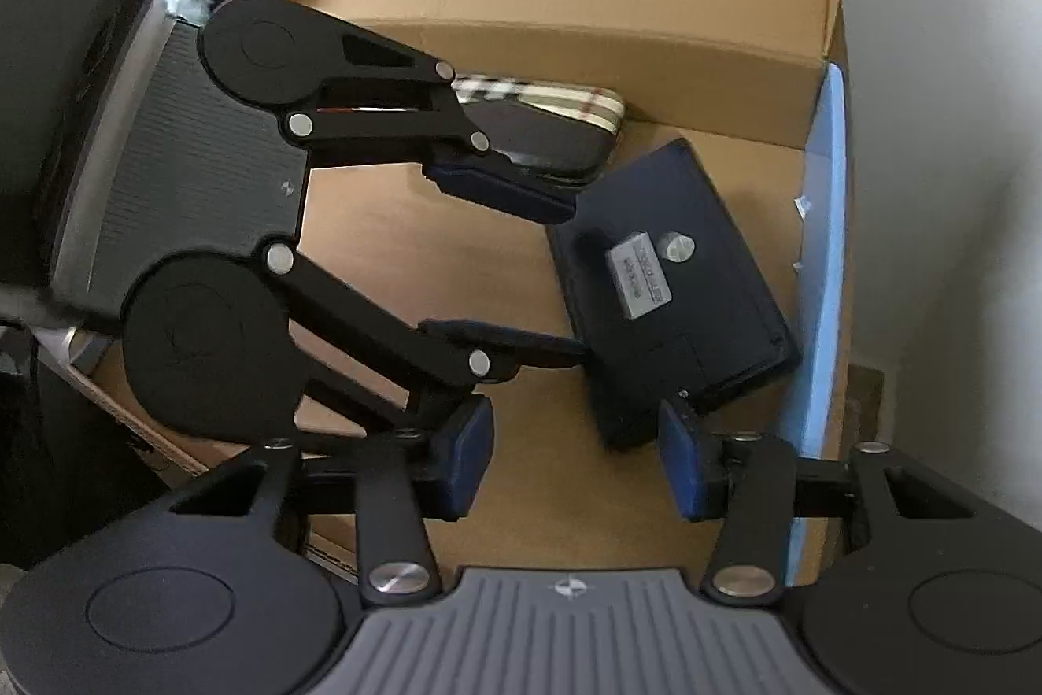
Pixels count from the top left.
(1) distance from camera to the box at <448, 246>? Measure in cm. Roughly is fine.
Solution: Looks like 26 centimetres.
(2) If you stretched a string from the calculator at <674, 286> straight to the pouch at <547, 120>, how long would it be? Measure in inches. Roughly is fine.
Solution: Around 4 inches.
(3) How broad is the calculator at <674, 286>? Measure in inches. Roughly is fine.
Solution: It measures about 3 inches.
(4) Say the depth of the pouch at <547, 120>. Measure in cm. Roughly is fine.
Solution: Roughly 27 centimetres from the viewpoint.
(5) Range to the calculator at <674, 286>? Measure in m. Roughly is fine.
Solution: Maybe 0.20 metres.
